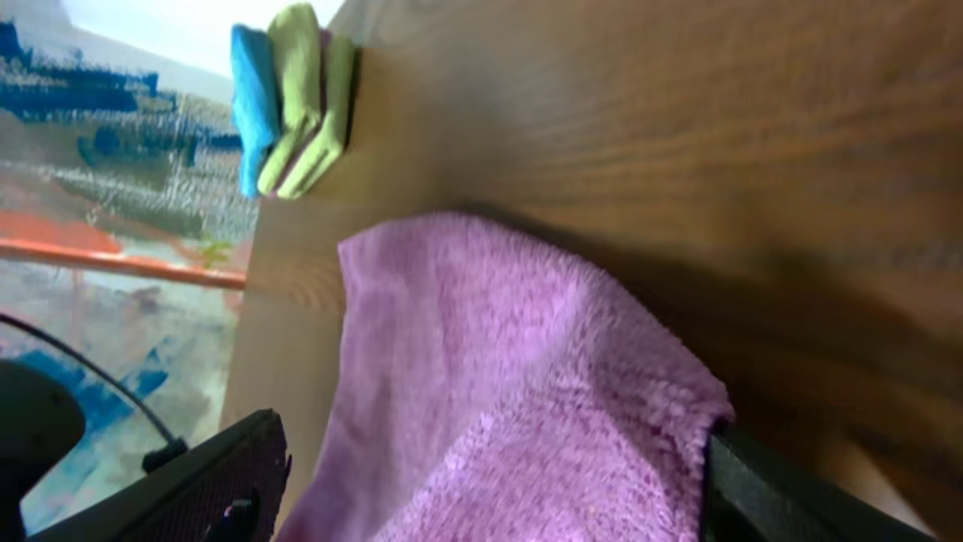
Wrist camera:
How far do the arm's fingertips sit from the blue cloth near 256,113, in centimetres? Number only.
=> 44
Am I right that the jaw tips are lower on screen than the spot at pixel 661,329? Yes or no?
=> Yes.
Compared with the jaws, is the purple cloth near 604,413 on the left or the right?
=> right
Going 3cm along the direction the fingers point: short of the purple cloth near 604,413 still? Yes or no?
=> No.
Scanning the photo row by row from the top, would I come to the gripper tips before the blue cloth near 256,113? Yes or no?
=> No.
